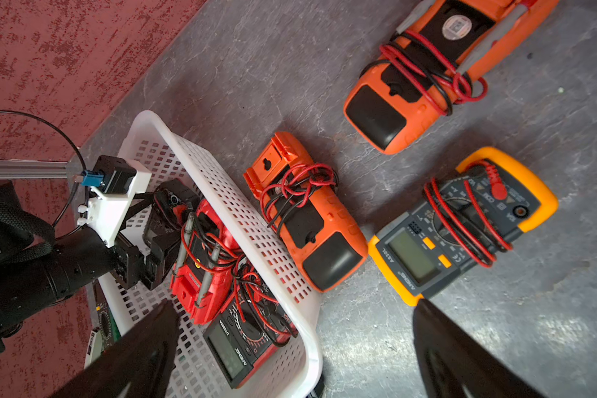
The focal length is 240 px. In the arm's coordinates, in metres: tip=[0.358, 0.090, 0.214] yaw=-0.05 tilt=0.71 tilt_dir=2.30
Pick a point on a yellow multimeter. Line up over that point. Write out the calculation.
Yellow multimeter: at (477, 212)
Going straight down, the gripper lands at: (382, 235)
Gap right in the picture: about 0.075 m
Gap up in the picture: about 0.027 m
Picture right, in the arm's axes = (cos(yaw), sin(yaw)) = (cos(-0.05), sin(-0.05)) = (0.999, -0.050)
Picture up, in the arm's axes = (-sin(yaw), cos(yaw)) = (0.050, 0.999)
Move = gap right * picture right + gap up * picture up = 0.075 * (0.999, -0.050) + 0.027 * (0.050, 0.999) = (0.076, 0.023) m
New position = tip + move = (0.358, 0.090) + (0.076, 0.023) = (0.434, 0.113) m
Distance to move = sqrt(0.076^2 + 0.023^2) = 0.079 m
Lined up to begin with (within 0.02 m)? 0.079 >= 0.02, so no
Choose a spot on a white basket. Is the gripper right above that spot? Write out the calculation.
White basket: at (282, 383)
Going straight down, the gripper lands at: (382, 235)
Gap right in the picture: about -0.078 m
Gap up in the picture: about -0.128 m
Picture right, in the arm's axes = (cos(yaw), sin(yaw)) = (cos(-0.05), sin(-0.05)) = (0.999, -0.050)
Picture up, in the arm's axes = (-sin(yaw), cos(yaw)) = (0.050, 0.999)
Move = gap right * picture right + gap up * picture up = -0.078 * (0.999, -0.050) + (-0.128) * (0.050, 0.999) = (-0.084, -0.124) m
New position = tip + move = (0.358, 0.090) + (-0.084, -0.124) = (0.274, -0.034) m
Distance to move = sqrt((-0.084)^2 + (-0.124)^2) = 0.150 m
Lined up (within 0.02 m)? 0.150 >= 0.02, so no
